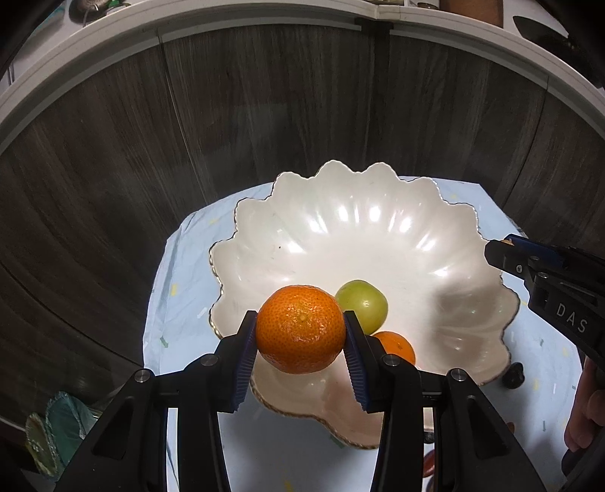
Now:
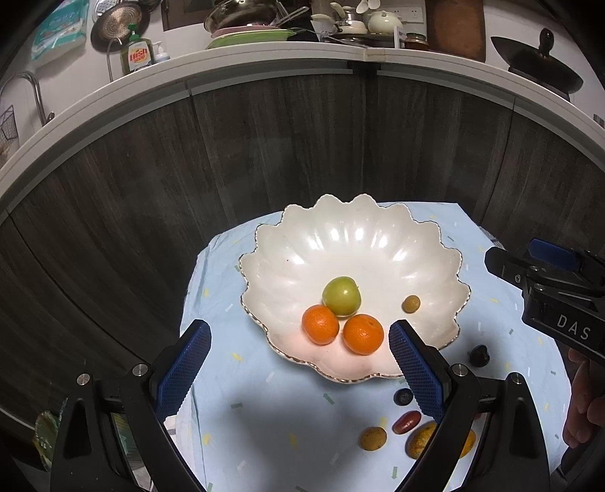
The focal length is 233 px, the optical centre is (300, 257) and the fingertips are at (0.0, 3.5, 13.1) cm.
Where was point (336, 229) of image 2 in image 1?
[344, 206]
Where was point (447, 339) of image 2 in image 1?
[497, 369]
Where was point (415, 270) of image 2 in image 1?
[446, 264]
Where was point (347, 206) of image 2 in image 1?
[358, 177]
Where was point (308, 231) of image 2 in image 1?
[308, 207]
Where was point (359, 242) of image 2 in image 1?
[374, 224]
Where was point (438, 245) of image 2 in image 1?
[474, 235]
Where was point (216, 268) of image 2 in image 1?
[187, 257]
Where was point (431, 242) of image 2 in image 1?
[466, 230]
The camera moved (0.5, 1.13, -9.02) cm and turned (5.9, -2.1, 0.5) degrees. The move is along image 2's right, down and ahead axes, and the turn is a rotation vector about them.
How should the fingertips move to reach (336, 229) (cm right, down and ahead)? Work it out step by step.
Match in image 1: (344, 206)
Lens distortion: small
Corrected for the turn = (344, 206) rotated by (-5.9, 2.1, -0.5) degrees = (352, 230)
Shift in x = 352 − 336 = 16 px
Pixels from centre = 352 − 300 = 52 px
Depth = (focal length × move right − pixels from centre × move ahead) ÷ shift = (233 × 0.5 − 52 × (-9.02)) ÷ 16 = (116.5 − (-469.04)) ÷ 16 = 585.54 ÷ 16 = 36.6 cm
Right of the camera = (x − centre x) × depth ÷ focal length = (336 − 300) × 36.6 ÷ 233 = 5.7 cm
Down from the camera = (y − centre y) × depth ÷ focal length = (229 − 257) × 36.6 ÷ 233 = -4.4 cm
From the fingertips = (right, down, depth) − fingertips = (5.7, -4.4, 36.6) − (0.0, 3.5, 13.1) = (5.7, -7.9, 23.5) cm
Between the fingers? no
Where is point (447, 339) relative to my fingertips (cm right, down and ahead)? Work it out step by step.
Match in image 1: (497, 369)
Lens distortion: too large to triangulate
Depth by eye ≈ 18.7 cm
Right of the camera ≈ 14.6 cm
Down from the camera ≈ 8.2 cm
From the fingertips = (right, down, depth) − fingertips = (14.6, 8.2, 18.7) − (0.0, 3.5, 13.1) = (14.6, 4.7, 5.6) cm
Between the fingers? no
